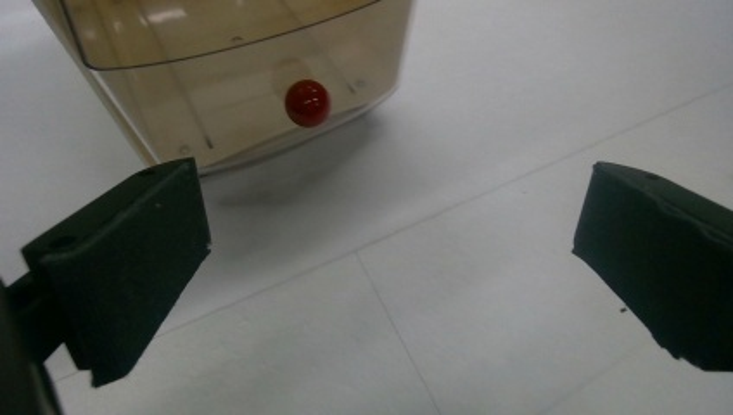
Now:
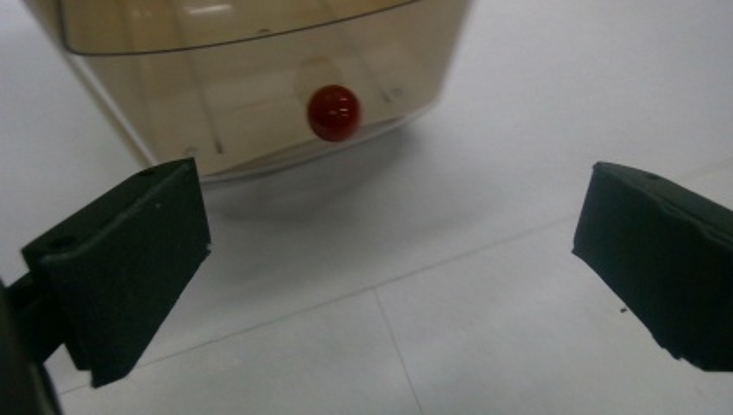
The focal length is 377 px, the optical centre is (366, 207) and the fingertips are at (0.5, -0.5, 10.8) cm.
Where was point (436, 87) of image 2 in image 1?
[393, 77]
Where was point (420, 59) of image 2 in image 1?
[377, 54]
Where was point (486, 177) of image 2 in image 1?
[444, 150]
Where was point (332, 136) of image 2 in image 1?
[308, 122]
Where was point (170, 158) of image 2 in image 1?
[168, 157]
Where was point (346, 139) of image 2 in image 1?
[321, 124]
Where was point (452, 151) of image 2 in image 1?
[412, 130]
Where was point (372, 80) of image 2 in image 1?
[337, 74]
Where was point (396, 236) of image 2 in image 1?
[371, 206]
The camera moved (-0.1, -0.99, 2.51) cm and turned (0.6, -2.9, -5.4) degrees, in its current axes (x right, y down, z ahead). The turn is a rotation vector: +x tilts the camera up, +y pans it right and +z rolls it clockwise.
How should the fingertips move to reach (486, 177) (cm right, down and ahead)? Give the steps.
Same point in image 1: (444, 150)
Lens distortion: small
Without the rotation = (444, 150) rotated by (-0.6, 2.9, 5.4) degrees = (469, 162)
Shift in x = 469 - 486 = -17 px
Pixels from centre = 469 - 366 = 103 px
Depth = (focal length * move right - pixels from centre * move ahead) / shift = (377 * (-0.1) - 103 * 2.51) / (-17) = (-37.7 - 258.53) / (-17) = -296.23 / (-17) = 17.4 cm
Right of the camera = (x - centre x) * depth / focal length = (486 - 366) * 17.4 / 377 = 5.5 cm
Down from the camera = (y - centre y) * depth / focal length = (177 - 207) * 17.4 / 377 = -1.4 cm
Offset = (right, down, depth) - fingertips = (5.5, -1.4, 17.4) - (0.5, -0.5, 10.8) = (5.0, -0.9, 6.6) cm
Would the fingertips close on that exact spot? no
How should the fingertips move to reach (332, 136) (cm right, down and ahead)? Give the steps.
Same point in image 1: (308, 122)
Lens distortion: small
Without the rotation = (308, 122) rotated by (-0.6, 2.9, 5.4) degrees = (335, 122)
Shift in y = 122 - 136 = -14 px
Pixels from centre = 122 - 207 = -85 px
Depth = (focal length * move down - pixels from centre * move ahead) / shift = (377 * (-0.99) - (-85) * 2.51) / (-14) = (-373.23 - (-213.35)) / (-14) = -159.88 / (-14) = 11.4 cm
Right of the camera = (x - centre x) * depth / focal length = (332 - 366) * 11.4 / 377 = -1.0 cm
Down from the camera = (y - centre y) * depth / focal length = (136 - 207) * 11.4 / 377 = -2.1 cm
Offset = (right, down, depth) - fingertips = (-1.0, -2.1, 11.4) - (0.5, -0.5, 10.8) = (-1.5, -1.6, 0.6) cm
Would the fingertips close on that exact spot? maybe
